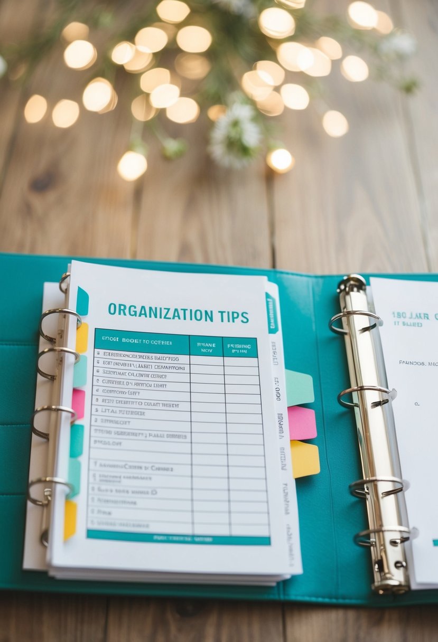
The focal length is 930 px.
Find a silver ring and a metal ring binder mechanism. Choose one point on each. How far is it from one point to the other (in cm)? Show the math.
Silver ring: at (366, 388), depth ~ 59.4 cm
Metal ring binder mechanism: at (375, 441), depth ~ 58.4 cm
Offset across the image ~ 3.3 cm
Depth offset = 59.4 - 58.4 = 1.0 cm
Total distance = sqrt(offset across the image**2 + depth offset**2) = sqrt(3.3**2 + 1.0**2) = 3.4 cm
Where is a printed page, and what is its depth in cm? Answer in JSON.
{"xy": [175, 428], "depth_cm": 57.7}
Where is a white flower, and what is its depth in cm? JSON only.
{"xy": [235, 137], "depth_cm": 71.0}
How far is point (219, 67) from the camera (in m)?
0.776
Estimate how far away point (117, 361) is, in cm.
59.3
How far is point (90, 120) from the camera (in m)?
0.766
